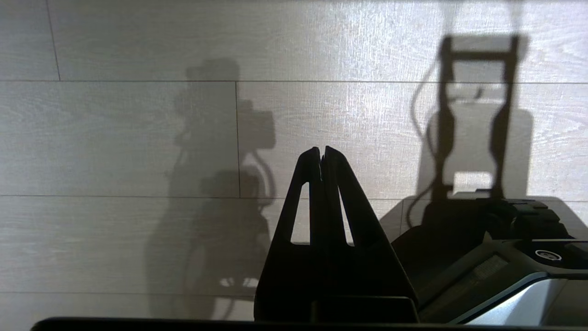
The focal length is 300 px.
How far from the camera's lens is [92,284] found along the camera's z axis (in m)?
0.568

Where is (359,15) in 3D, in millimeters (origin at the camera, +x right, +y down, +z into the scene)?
(96, -227, 446)

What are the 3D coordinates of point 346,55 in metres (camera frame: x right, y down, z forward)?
(0.077, -0.172, 0.460)

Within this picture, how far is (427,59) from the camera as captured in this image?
0.458 metres

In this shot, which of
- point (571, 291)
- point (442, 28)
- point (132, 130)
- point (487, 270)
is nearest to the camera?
point (571, 291)

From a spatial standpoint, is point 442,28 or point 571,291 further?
point 442,28

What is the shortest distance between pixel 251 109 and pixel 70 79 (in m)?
0.299

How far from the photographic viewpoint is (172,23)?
1.495 feet

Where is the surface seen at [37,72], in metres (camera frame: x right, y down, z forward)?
(-0.417, -0.153, 0.478)

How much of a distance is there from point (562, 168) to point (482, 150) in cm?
13.9

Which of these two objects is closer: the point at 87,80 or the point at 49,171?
the point at 87,80

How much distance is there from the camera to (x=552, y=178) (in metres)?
0.497

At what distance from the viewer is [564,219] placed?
0.513 meters

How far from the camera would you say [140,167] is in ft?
1.672

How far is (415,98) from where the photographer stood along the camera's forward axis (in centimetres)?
47.3

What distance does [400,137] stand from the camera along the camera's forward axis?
0.488 m

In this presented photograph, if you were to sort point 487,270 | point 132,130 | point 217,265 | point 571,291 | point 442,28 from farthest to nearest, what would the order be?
point 217,265 → point 132,130 → point 442,28 → point 487,270 → point 571,291

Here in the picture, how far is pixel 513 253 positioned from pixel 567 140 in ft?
0.985

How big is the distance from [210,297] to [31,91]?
46.8cm

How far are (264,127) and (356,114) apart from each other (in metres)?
0.149

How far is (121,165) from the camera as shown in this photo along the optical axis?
20.09 inches

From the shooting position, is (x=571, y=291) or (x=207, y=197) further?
(x=207, y=197)

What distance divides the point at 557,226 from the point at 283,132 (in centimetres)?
40.4
